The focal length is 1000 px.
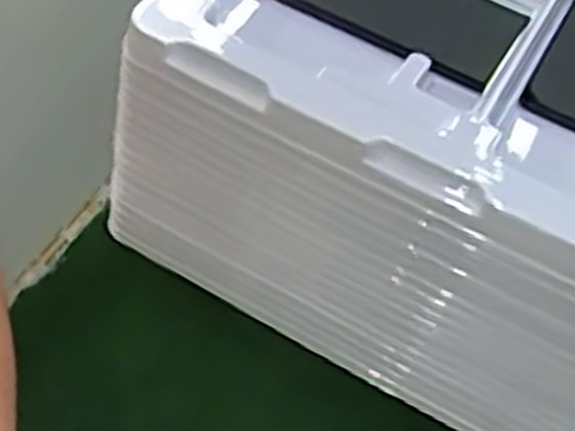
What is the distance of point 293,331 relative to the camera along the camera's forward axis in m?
0.373

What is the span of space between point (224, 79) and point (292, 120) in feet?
0.083

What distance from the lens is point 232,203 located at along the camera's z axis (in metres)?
0.338

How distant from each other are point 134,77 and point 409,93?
8.8 cm

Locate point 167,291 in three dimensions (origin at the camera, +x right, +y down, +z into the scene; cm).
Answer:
(-4.6, 2.9, 38.3)

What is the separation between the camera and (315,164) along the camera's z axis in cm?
30.5

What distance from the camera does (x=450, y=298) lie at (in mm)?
316

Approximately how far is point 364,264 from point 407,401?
0.067 m

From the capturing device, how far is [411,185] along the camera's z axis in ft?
0.970

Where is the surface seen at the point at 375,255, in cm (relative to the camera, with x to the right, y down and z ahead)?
(2.7, 1.2, 32.0)

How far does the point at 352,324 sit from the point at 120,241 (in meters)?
0.097

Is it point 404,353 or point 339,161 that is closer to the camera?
point 339,161

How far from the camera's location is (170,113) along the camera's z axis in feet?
1.053

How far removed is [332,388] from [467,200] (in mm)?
108

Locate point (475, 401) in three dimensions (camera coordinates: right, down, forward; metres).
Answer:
(0.063, 0.063, 0.346)

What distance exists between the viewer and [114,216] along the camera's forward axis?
0.378m

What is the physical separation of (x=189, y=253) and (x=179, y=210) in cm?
2.2

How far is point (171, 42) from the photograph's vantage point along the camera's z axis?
0.307 meters

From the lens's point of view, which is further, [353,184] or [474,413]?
[474,413]

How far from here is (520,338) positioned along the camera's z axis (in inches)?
12.39

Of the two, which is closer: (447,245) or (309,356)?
(447,245)
